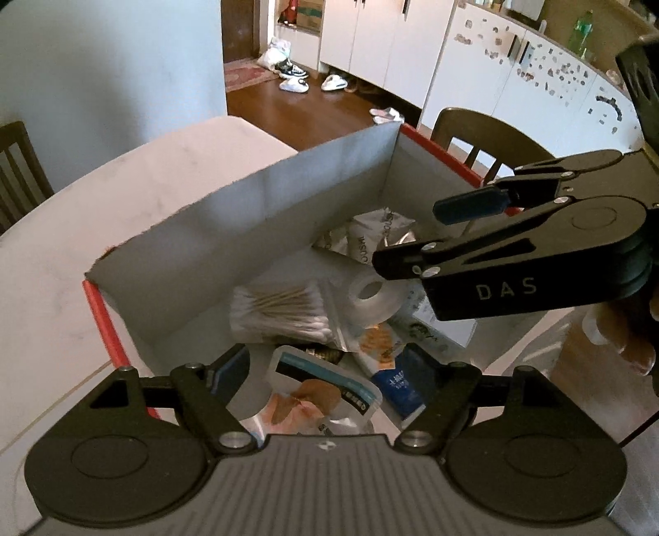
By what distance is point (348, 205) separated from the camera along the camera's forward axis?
294mm

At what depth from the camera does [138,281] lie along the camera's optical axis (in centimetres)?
17.4

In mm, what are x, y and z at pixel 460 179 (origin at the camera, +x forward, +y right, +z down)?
(241, 118, -82)

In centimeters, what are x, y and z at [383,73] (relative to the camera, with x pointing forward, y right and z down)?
(173.1, 38.9, -134.1)

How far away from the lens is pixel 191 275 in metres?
0.208

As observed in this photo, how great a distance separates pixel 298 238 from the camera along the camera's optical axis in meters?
0.276

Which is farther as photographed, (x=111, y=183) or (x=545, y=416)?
(x=111, y=183)

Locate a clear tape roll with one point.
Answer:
[373, 297]

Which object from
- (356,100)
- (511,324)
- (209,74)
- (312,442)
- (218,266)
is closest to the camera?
(312,442)

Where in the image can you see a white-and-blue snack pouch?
(321,400)

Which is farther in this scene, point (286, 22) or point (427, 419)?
point (286, 22)

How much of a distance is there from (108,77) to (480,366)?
115.4 centimetres

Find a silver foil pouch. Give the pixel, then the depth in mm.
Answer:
(371,237), 269 mm

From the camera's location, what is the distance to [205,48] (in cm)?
83.9

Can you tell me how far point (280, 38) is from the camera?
219.5 centimetres

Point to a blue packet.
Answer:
[406, 386]

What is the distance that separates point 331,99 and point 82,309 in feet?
6.967

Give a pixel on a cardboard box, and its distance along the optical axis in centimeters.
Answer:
(247, 231), 22.5 centimeters

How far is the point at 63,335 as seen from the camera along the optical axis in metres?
0.210

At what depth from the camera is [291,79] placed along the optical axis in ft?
6.381

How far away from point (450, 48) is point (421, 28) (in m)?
0.218

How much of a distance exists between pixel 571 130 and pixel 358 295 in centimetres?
166.6
